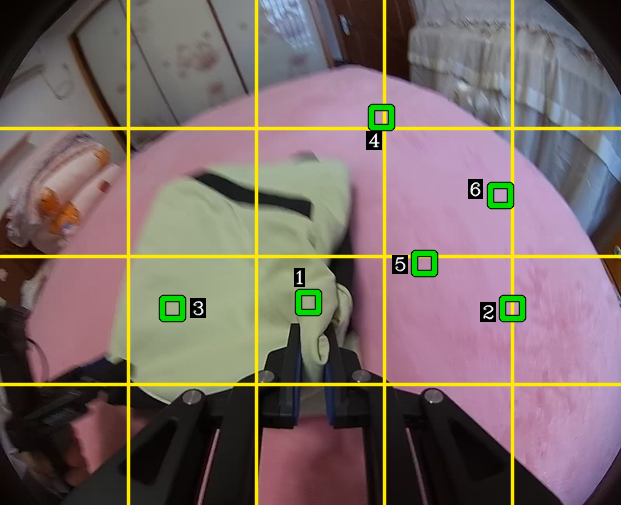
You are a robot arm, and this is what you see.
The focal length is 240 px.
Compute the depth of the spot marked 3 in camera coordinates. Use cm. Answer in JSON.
{"estimate_cm": 17.2}

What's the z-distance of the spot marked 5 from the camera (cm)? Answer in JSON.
{"estimate_cm": 19.0}

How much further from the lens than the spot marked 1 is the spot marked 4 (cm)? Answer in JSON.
{"estimate_cm": 26.3}

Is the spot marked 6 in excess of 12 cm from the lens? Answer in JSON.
{"estimate": true}

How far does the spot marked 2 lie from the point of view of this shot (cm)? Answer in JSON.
{"estimate_cm": 14.1}

